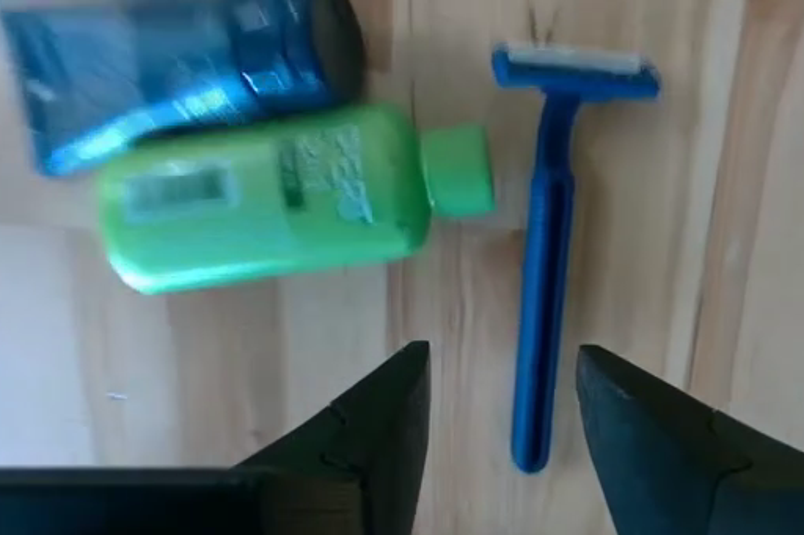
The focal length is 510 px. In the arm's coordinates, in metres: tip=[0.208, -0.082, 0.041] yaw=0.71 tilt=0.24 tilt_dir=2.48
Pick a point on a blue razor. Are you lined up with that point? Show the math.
Blue razor: at (540, 253)
Where the gripper would land: (499, 339)
Offset right in the picture ≈ 0.011 m
Offset up in the picture ≈ 0.025 m
Picture right, in the arm's axes = (cos(yaw), sin(yaw)) = (cos(0.71), sin(0.71)) = (0.758, 0.652)
Picture up, in the arm's axes = (-sin(yaw), cos(yaw)) = (-0.652, 0.758)
Move = offset right × picture right + offset up × picture up = 0.011 × (0.758, 0.652) + 0.025 × (-0.652, 0.758) = (-0.008, 0.026) m
Goal = tip + move = (0.208, -0.082) + (-0.008, 0.026) = (0.200, -0.056) m
Length of the move = √((-0.008)² + 0.026²) = 0.027 m
Lined up (within 0.02 m)? 0.027 ≥ 0.02, so no
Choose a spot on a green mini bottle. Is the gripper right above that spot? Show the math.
Green mini bottle: at (289, 195)
Where the gripper would land: (499, 339)
Offset right in the picture ≈ -0.049 m
Offset up in the picture ≈ 0.040 m
Picture right, in the arm's axes = (cos(yaw), sin(yaw)) = (cos(0.71), sin(0.71)) = (0.758, 0.652)
Picture up, in the arm's axes = (-sin(yaw), cos(yaw)) = (-0.652, 0.758)
Move = offset right × picture right + offset up × picture up = -0.049 × (0.758, 0.652) + 0.040 × (-0.652, 0.758) = (-0.063, -0.002) m
Goal = tip + move = (0.208, -0.082) + (-0.063, -0.002) = (0.145, -0.084) m
Length of the move = √((-0.063)² + (-0.002)²) = 0.063 m
Lined up (within 0.02 m)? 0.063 ≥ 0.02, so no
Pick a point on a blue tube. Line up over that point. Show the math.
Blue tube: at (173, 71)
Where the gripper would land: (499, 339)
Offset right in the picture ≈ -0.075 m
Offset up in the picture ≈ 0.067 m
Picture right, in the arm's axes = (cos(yaw), sin(yaw)) = (cos(0.71), sin(0.71)) = (0.758, 0.652)
Picture up, in the arm's axes = (-sin(yaw), cos(yaw)) = (-0.652, 0.758)
Move = offset right × picture right + offset up × picture up = -0.075 × (0.758, 0.652) + 0.067 × (-0.652, 0.758) = (-0.101, 0.002) m
Goal = tip + move = (0.208, -0.082) + (-0.101, 0.002) = (0.107, -0.080) m
Length of the move = √((-0.101)² + 0.002²) = 0.101 m
Lined up already (within 0.02 m)? 0.101 ≥ 0.02, so no
